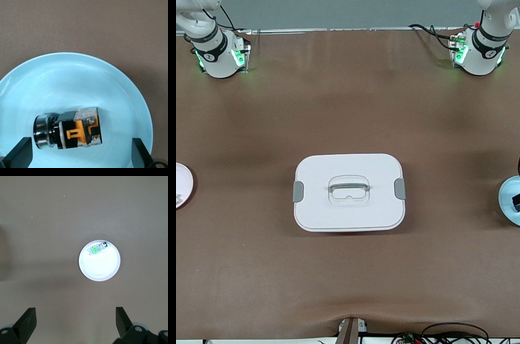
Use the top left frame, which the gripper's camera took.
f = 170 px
> Would the tool's pointing direction hit within 3 cm of the switch at (69, 131)? True or false?
true
> In the wrist camera image, what side-to-side and up-down translation aligns the tool tip with the dish at (65, 79)?
left 2.0 cm / up 6.4 cm
> how far is the dish at (65, 79) in front of gripper along the direction its pointing
3.0 cm
> how far away is the switch at (69, 131) from the camera in this shot
16.8 cm
